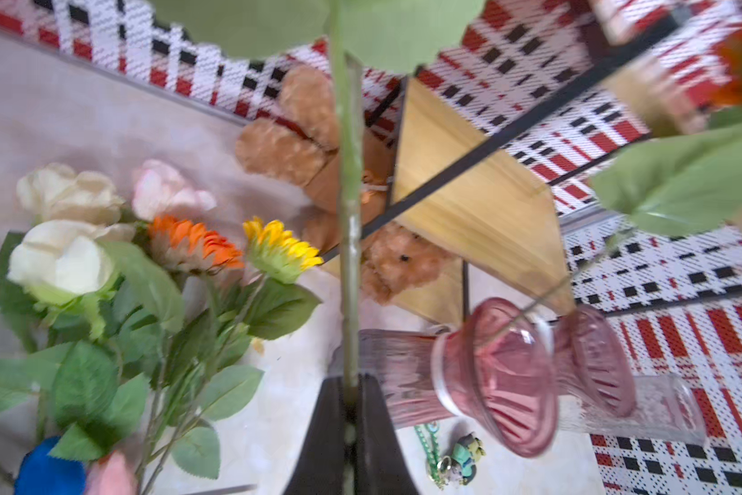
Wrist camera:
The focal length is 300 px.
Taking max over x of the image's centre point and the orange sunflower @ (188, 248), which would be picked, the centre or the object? the centre
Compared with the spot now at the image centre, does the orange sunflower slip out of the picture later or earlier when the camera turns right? earlier
